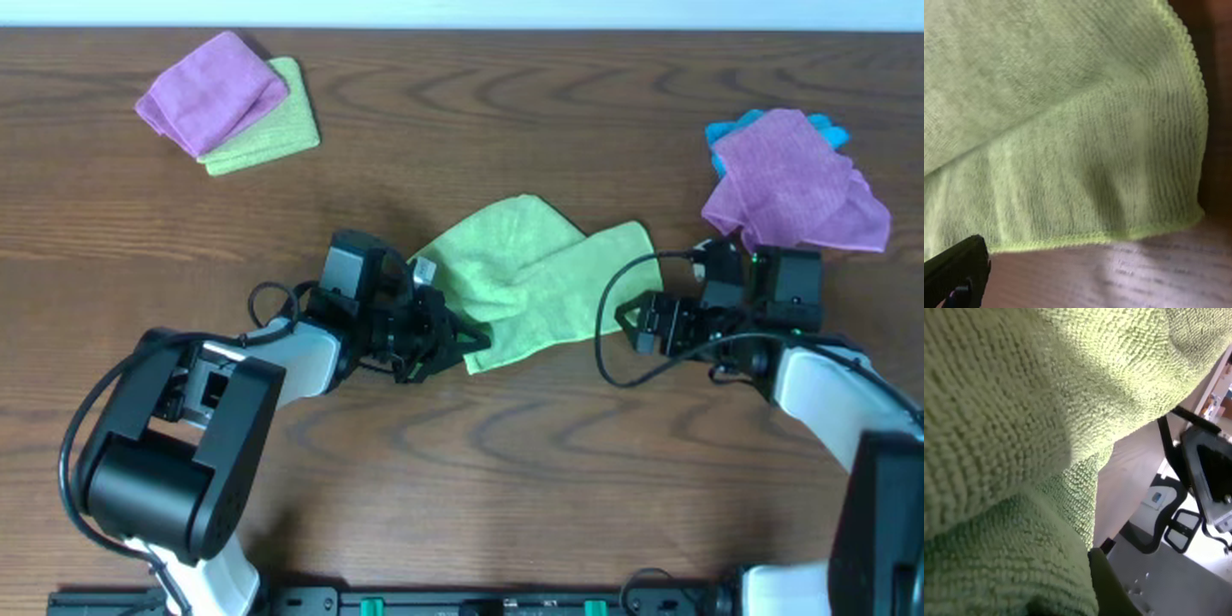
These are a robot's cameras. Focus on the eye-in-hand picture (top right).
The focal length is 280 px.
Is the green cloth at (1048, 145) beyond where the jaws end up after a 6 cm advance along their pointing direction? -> No.
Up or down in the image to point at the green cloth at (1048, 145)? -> up
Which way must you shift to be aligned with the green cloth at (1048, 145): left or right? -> left
